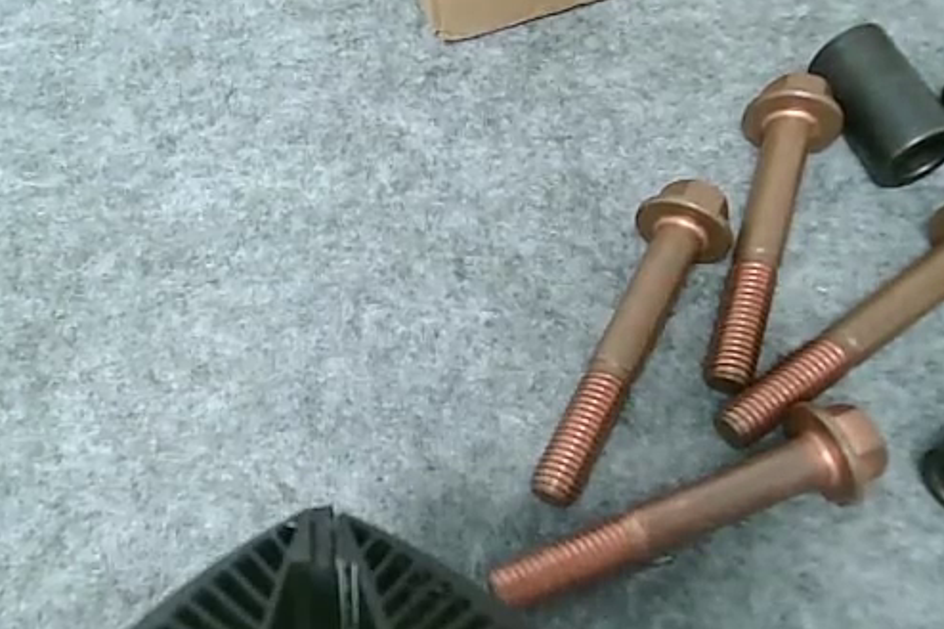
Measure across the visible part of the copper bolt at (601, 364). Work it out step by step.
Real size ≈ 7.2 cm
Edges: (533, 476), (711, 186)
Size in the image = √((711 − 533)² + (476 − 186)²) = 340 px
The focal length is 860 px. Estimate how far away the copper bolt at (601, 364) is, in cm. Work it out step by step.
Distance from the camera = focal length × real size ÷ size in the image = 860 × 7.2 ÷ 340 = 18.2 cm
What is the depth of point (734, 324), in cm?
17.7
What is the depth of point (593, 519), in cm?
17.0
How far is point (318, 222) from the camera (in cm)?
20.7
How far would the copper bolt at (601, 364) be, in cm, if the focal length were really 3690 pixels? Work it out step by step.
Distance from the camera = focal length × real size ÷ size in the image = 3690 × 7.2 ÷ 340 = 78.1 cm
